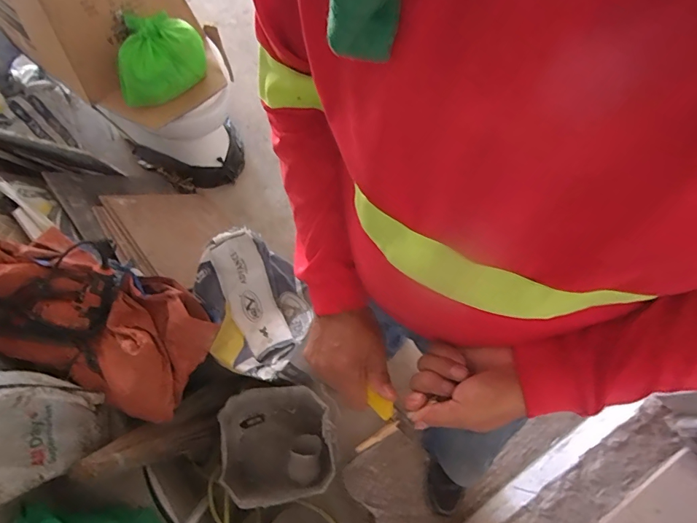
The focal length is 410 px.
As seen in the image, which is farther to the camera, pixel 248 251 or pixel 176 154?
pixel 176 154

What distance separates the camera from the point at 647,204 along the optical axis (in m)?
0.20

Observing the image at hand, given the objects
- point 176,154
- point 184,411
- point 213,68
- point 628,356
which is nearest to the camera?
point 628,356

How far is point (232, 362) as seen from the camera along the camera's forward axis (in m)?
0.94

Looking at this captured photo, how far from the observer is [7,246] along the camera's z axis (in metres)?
0.90

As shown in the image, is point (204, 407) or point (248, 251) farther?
point (204, 407)

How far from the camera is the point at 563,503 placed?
1028 millimetres

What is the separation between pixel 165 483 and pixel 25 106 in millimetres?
1515

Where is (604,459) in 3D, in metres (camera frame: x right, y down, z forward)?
(0.638, 0.504, 1.070)

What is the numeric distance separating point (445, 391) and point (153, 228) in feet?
3.98

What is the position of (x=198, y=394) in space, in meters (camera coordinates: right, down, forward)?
(-0.463, 0.410, 1.206)

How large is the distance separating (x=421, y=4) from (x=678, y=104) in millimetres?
114

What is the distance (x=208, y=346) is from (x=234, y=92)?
1.17 meters

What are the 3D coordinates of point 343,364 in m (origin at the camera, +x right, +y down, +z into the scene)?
(-0.008, 0.109, 0.427)

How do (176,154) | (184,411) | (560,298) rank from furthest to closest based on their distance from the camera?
1. (176,154)
2. (184,411)
3. (560,298)

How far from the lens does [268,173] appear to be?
1784mm

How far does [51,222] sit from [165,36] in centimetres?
63.6

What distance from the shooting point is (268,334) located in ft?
3.27

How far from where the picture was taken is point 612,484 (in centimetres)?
105.5

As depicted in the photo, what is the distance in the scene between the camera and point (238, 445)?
1.27 metres

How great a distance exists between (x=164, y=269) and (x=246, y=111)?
0.81 meters

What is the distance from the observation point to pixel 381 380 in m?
0.42

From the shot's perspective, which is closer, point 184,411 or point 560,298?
point 560,298
